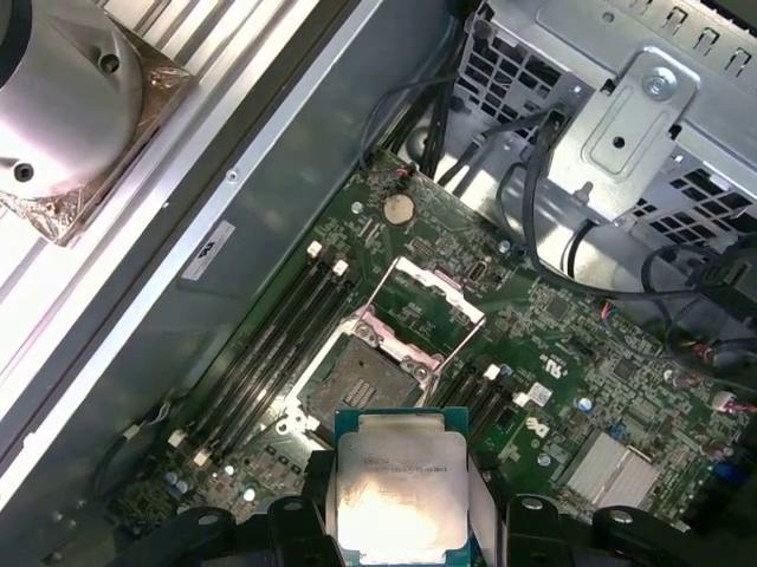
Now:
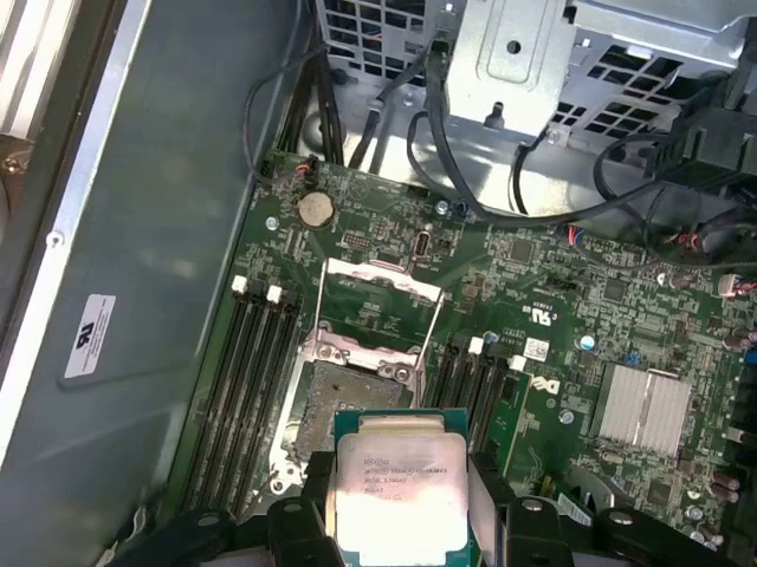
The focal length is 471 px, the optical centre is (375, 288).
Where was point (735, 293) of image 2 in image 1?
[726, 409]
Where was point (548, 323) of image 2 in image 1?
[557, 376]
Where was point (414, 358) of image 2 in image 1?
[436, 363]
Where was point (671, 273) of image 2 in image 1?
[677, 373]
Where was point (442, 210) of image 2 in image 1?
[504, 249]
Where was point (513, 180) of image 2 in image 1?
[572, 245]
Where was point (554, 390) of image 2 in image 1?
[541, 433]
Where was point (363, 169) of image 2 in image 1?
[448, 189]
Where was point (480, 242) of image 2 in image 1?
[525, 288]
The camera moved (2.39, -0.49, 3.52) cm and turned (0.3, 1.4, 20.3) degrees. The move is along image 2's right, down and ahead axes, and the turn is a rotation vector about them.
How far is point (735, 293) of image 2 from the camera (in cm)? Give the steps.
Match in image 1: (726, 409)
Lens distortion: small
Without the rotation = (726, 409) rotated by (-0.3, -1.4, -20.3) degrees = (729, 284)
Shift in y = 284 − 293 = -9 px, too small to triangulate
Depth by eye ≈ 26.7 cm
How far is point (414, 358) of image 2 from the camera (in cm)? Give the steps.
Match in image 1: (436, 363)
Lens distortion: small
Without the rotation = (436, 363) rotated by (-0.3, -1.4, -20.3) degrees = (447, 341)
Shift in x = 447 − 414 = 33 px
Pixels from centre = 447 − 375 = 72 px
Depth = (focal length × move right − pixels from centre × move ahead) / shift = (471 × 2.39 − 72 × 3.52) / 33 = (1125.69 − 253.44) / 33 = 872.25 / 33 = 26.4 cm
